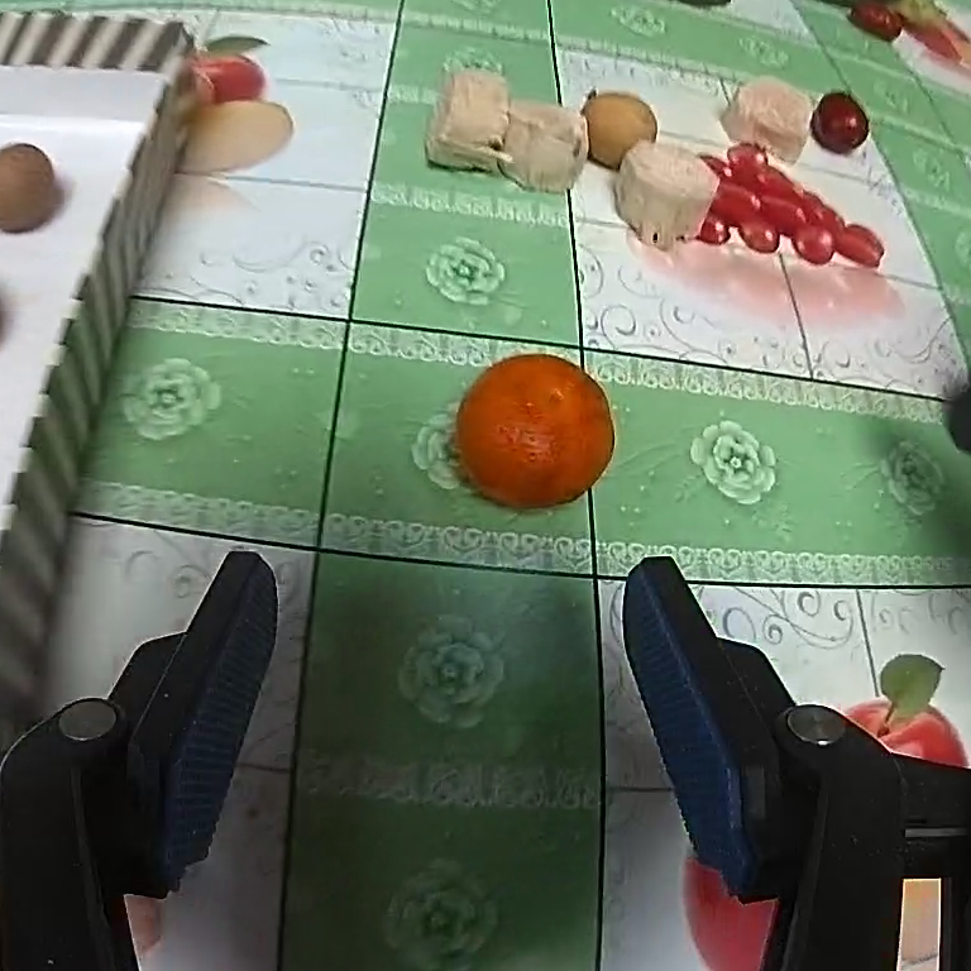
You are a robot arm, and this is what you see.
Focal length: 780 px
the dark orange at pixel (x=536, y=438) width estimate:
3.2 cm.
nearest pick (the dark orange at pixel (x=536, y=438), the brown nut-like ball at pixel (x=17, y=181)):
The dark orange.
